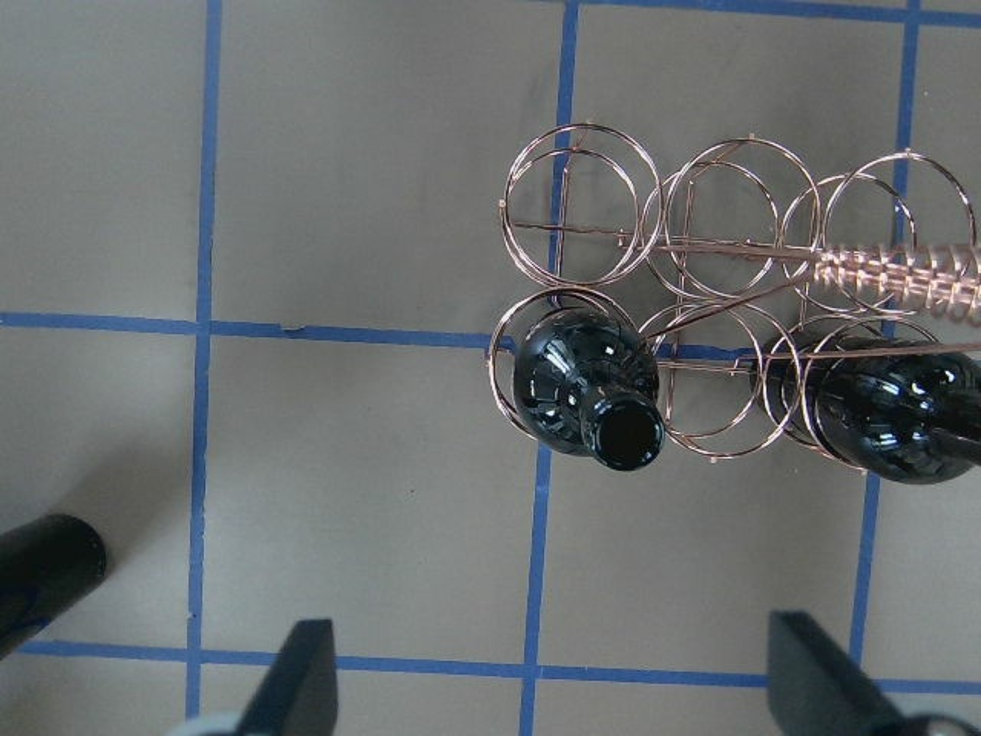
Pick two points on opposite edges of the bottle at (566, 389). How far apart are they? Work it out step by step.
Actual size: about 6.8 cm
Edges: (514, 389), (656, 389)
Apparent size = 656 - 514 = 142 px
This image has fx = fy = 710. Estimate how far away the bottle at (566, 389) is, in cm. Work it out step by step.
Distance from the camera = focal length * actual size / apparent size = 710 * 6.8 / 142 = 34.0 cm
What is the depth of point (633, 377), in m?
0.329
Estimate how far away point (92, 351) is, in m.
0.500
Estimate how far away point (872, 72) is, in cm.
48.8
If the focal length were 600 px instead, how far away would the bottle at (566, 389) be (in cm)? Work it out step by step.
Distance from the camera = focal length * actual size / apparent size = 600 * 6.8 / 142 = 28.7 cm
